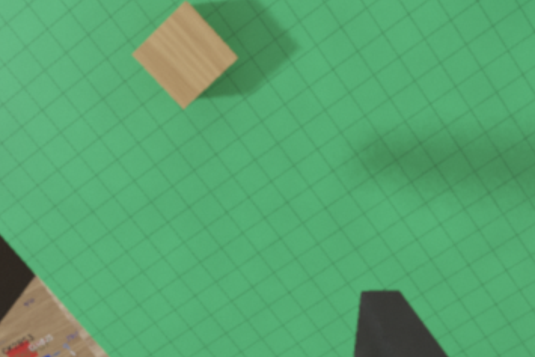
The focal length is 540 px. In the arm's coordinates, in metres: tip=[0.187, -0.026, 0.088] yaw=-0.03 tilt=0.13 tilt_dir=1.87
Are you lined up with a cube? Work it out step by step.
Cube: pixel (184, 54)
Where the gripper would land: (183, 175)
Error right in the picture: about 0.002 m
Error up in the picture: about 0.050 m
Picture right, in the arm's axes = (cos(yaw), sin(yaw)) = (cos(-0.03), sin(-0.03)) = (1.000, -0.030)
Picture up, in the arm's axes = (-sin(yaw), cos(yaw)) = (0.030, 1.000)
Move = error right * picture right + error up * picture up = 0.002 * (1.000, -0.030) + 0.050 * (0.030, 1.000) = (0.004, 0.050) m
New position = tip + move = (0.187, -0.026) + (0.004, 0.050) = (0.191, 0.024) m
Distance to move = sqrt(0.004^2 + 0.050^2) = 0.050 m
Lined up (within 0.02 m)? 0.050 >= 0.02, so no
